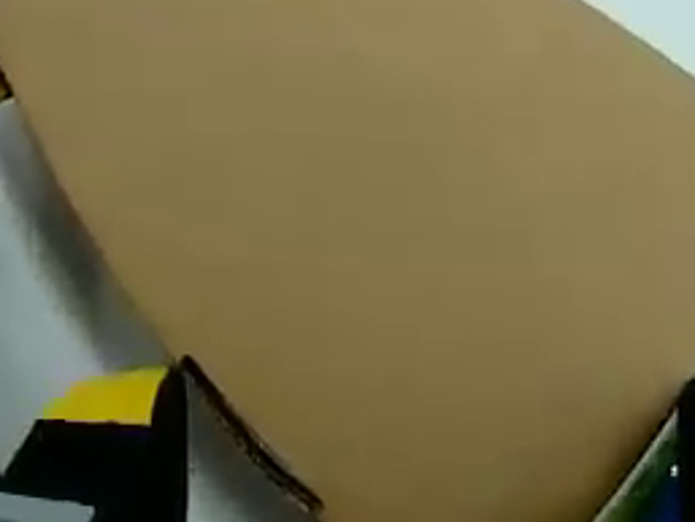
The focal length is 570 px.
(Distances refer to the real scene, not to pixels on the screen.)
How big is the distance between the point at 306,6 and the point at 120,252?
0.085 m

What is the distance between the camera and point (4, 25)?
16.3 centimetres

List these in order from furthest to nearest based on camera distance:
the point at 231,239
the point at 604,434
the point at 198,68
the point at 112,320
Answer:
the point at 112,320
the point at 198,68
the point at 231,239
the point at 604,434

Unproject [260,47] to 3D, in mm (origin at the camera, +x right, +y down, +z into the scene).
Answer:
(-24, -56, 144)

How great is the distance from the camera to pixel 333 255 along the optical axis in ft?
0.388

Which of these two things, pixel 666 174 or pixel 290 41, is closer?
pixel 666 174

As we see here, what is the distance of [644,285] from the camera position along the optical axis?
0.110 metres

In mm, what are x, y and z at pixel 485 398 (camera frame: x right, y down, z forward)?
(25, 27, 104)

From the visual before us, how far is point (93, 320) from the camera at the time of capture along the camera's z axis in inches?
8.52

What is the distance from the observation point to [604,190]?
0.119m

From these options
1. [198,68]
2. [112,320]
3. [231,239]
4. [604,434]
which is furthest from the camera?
[112,320]

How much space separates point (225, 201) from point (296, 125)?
25 millimetres

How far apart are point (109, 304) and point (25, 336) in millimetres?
43

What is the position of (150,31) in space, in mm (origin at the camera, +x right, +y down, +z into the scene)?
(-61, -66, 154)

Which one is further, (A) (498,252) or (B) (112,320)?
(B) (112,320)

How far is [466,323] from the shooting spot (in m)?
0.111

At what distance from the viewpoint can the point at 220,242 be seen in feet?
0.398

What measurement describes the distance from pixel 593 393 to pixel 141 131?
0.123 metres

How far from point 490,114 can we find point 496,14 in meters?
0.036

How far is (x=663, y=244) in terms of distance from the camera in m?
0.113

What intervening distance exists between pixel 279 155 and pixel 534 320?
0.067 metres

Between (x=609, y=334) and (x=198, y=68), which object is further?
(x=198, y=68)

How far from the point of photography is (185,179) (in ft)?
0.426
